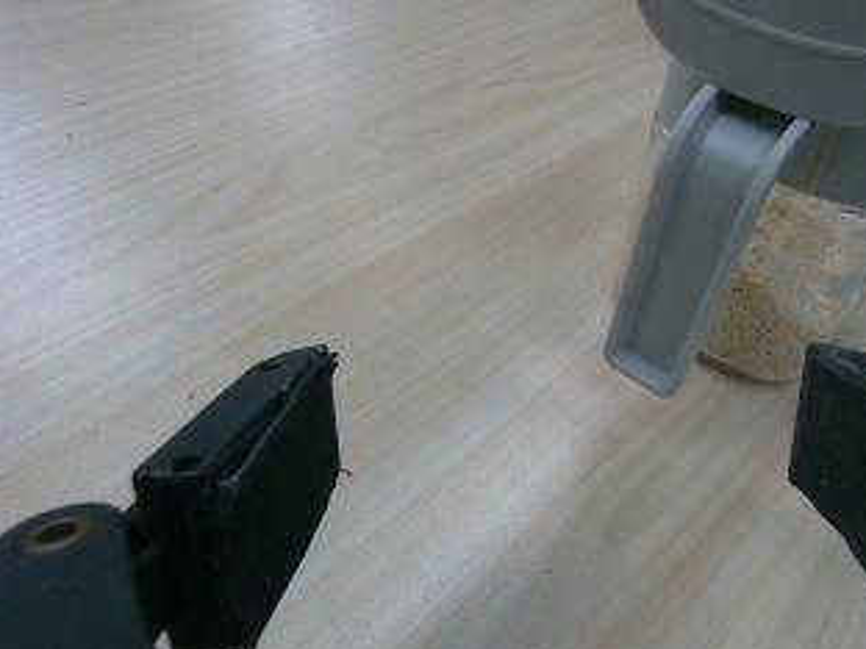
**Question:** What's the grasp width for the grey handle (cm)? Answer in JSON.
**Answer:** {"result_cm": 2}

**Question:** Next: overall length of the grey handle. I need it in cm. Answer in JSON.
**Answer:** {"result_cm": 7}

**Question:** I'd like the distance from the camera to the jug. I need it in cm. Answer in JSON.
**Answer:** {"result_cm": 11}

